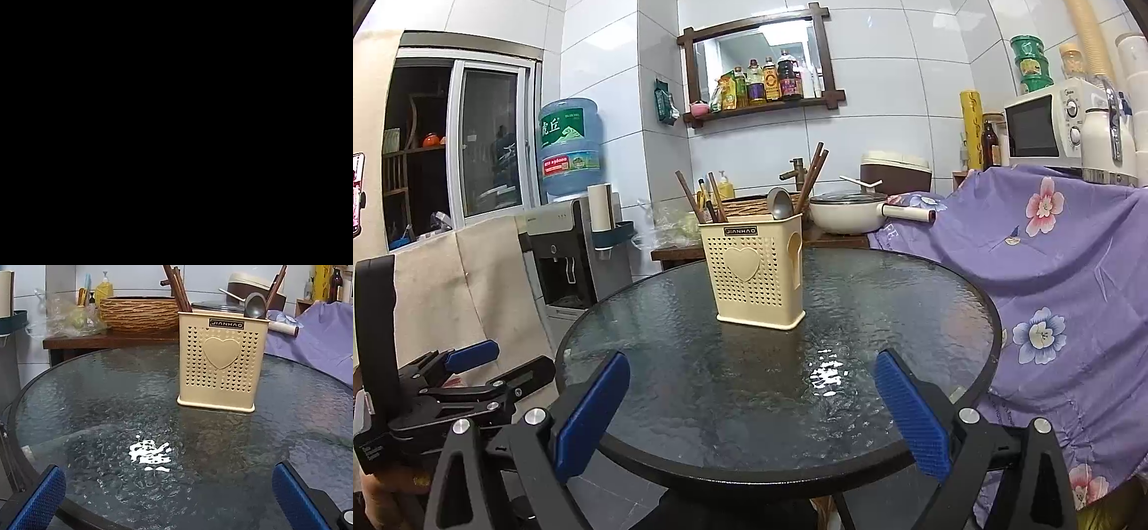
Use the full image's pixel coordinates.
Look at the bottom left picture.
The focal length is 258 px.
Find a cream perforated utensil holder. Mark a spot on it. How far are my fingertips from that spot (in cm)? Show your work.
Where the fingertips would meet: pixel (169, 457), depth ≈ 13.1 cm
Cream perforated utensil holder: pixel (220, 359), depth ≈ 39.7 cm
Ahead = object depth - fingertip depth = 39.7 - 13.1 = 26.6 cm
Right of the fingertips ≈ 8.0 cm
Down from the fingertips ≈ -8.3 cm
Total distance = √(ahead² + right² + down²) = √(26.6² + 8.0² + (-8.3)²) = 29.0 cm
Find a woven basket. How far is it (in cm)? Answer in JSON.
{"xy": [141, 312], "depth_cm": 95.0}
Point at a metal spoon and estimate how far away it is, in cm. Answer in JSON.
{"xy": [254, 305], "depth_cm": 39.1}
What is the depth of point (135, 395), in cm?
47.8
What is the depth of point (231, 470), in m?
0.29
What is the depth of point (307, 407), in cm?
44.9
